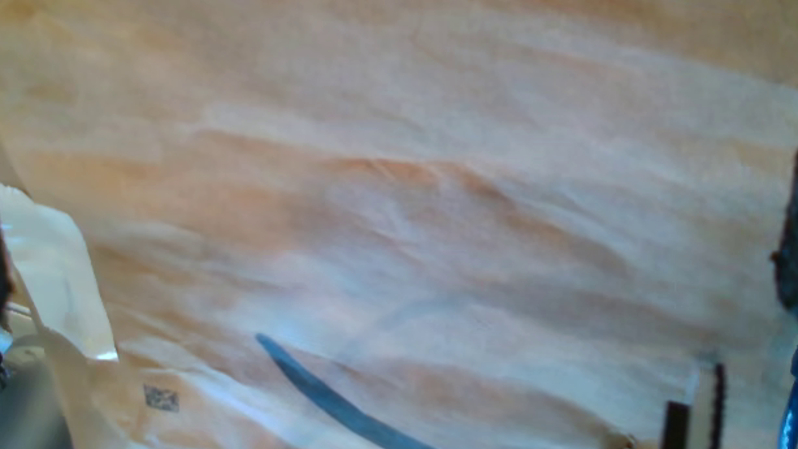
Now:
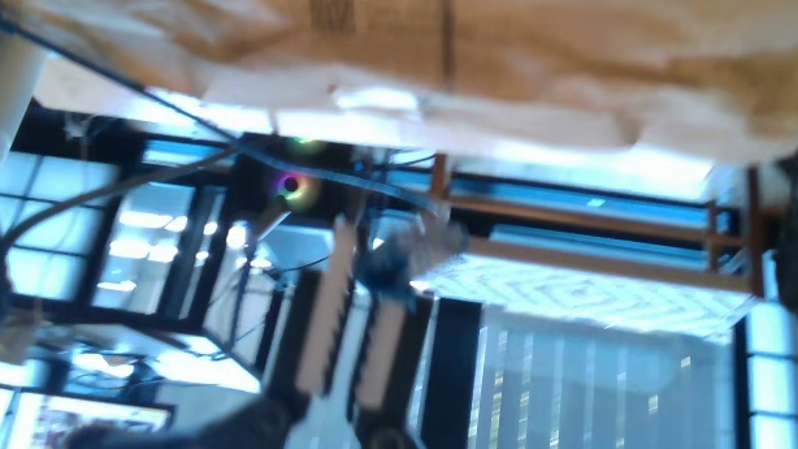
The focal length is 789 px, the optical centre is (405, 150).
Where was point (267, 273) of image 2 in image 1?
out of view
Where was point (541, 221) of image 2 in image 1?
out of view
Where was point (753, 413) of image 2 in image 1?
out of view
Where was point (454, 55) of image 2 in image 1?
out of view
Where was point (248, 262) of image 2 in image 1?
out of view
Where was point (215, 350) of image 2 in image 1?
out of view
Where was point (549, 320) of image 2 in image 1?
out of view
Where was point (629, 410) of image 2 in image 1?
out of view
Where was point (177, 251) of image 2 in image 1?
out of view
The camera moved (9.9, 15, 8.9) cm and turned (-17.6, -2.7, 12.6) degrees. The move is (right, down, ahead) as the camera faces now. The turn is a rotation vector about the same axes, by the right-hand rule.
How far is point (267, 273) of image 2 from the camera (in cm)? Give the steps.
Match in image 1: out of view, so can't triangulate
Estimated depth: about 208.1 cm
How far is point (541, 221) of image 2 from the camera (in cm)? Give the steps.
Match in image 1: out of view, so can't triangulate
Estimated depth: about 220.7 cm
